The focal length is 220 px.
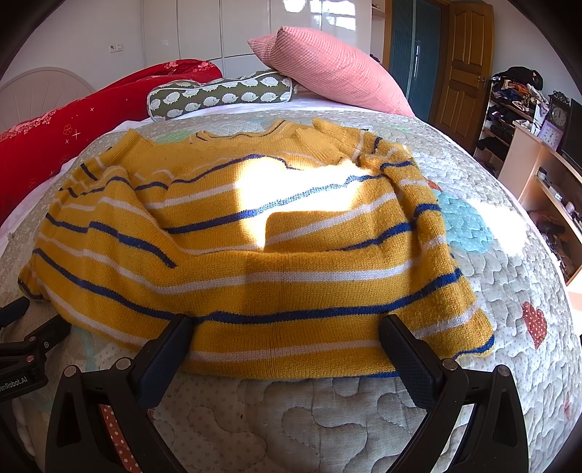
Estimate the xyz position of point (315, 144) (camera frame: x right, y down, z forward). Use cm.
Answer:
(2.6, -9.7, 18.7)

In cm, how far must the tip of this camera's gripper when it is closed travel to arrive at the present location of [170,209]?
10.3

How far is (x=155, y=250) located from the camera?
110 mm

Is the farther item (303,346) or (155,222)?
(155,222)

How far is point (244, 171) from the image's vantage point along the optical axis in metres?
0.137

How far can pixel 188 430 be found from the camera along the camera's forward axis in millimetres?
71

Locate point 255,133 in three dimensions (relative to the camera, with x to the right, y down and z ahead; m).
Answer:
(-0.039, -0.145, 0.246)

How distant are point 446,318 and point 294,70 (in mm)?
533

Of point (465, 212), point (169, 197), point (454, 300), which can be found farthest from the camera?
point (465, 212)

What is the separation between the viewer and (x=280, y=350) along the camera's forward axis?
0.306 feet

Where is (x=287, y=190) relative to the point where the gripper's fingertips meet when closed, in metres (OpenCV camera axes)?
(-0.001, -0.073, 0.002)

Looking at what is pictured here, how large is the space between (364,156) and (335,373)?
0.147m

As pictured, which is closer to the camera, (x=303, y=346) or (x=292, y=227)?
(x=303, y=346)

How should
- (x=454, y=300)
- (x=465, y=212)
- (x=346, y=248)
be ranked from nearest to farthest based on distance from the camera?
(x=454, y=300)
(x=346, y=248)
(x=465, y=212)

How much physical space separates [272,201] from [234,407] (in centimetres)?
11.3

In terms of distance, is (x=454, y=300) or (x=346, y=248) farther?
(x=346, y=248)

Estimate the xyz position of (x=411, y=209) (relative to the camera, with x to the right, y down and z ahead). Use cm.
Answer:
(7.1, -2.4, 11.2)

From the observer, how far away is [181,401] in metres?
0.081

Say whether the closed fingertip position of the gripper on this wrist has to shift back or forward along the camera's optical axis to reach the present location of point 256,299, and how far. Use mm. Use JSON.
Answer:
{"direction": "back", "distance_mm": 28}

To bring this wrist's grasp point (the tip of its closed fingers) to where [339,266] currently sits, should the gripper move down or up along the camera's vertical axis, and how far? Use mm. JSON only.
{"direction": "up", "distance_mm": 29}

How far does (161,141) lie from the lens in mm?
325

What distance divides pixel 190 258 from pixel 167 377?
65mm

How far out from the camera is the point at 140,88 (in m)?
0.489

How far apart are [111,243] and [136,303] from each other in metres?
0.045

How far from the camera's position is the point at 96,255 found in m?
0.104

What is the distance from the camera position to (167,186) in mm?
149

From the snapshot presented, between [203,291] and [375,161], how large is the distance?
13.6 cm
